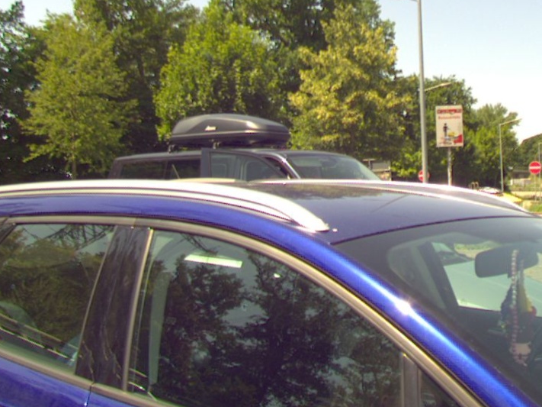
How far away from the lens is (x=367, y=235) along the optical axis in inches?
98.3

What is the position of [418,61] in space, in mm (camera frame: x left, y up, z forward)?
(-5327, 4944, 26886)

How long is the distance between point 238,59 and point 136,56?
15.8 m

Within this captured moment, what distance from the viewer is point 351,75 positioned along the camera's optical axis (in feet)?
77.0

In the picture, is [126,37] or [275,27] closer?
[126,37]

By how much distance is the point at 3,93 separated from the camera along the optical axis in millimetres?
37437

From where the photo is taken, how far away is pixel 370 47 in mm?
24026

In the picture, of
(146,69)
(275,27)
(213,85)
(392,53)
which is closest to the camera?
(392,53)

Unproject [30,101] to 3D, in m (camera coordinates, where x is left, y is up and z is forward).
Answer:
(12.21, 5.02, 39.19)

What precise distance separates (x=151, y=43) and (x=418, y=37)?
98.6ft

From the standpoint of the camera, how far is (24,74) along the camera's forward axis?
39.7m

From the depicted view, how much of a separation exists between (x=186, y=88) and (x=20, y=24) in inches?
702

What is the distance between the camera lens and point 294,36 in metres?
70.6

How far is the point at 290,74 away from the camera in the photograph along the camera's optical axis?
6917 cm

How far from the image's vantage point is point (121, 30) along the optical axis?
45.1m

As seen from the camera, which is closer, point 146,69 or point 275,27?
point 146,69

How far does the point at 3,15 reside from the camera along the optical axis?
43974mm

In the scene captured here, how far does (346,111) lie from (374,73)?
180cm

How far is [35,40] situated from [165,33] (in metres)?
10.7

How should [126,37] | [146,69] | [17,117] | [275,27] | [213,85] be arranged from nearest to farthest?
[213,85], [17,117], [126,37], [146,69], [275,27]

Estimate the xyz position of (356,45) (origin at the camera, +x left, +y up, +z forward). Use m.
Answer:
(-2.80, 5.00, 24.54)

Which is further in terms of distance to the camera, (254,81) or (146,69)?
(146,69)

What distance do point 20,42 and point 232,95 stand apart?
20.3m
